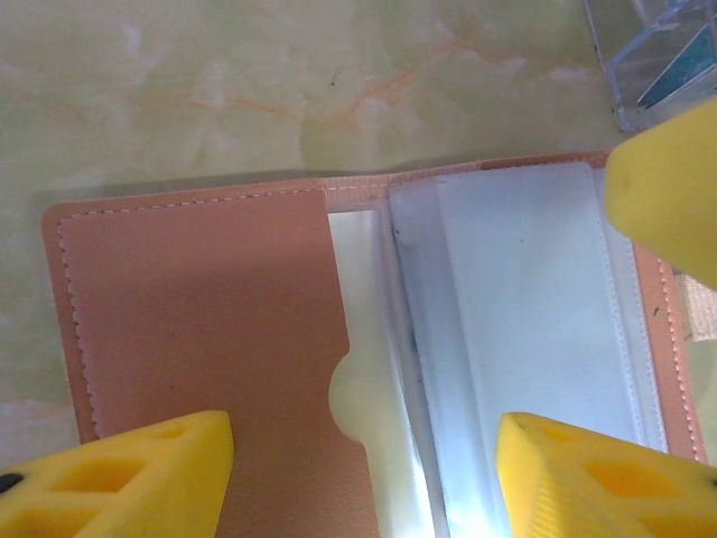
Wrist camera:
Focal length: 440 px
is the point at (397, 452) nearer to camera compared to the point at (30, 432)
Yes or no? -> no
Estimate depth: the point at (213, 400). Measure in cm. Digits only. -> 9.6
Tell me the depth offset from the point at (83, 276) to the point at (646, 335). Measure in cm. Digits only. -> 3.7
How far off is the point at (450, 136) from whoever took this picture in cm? Digits only. -> 12.3
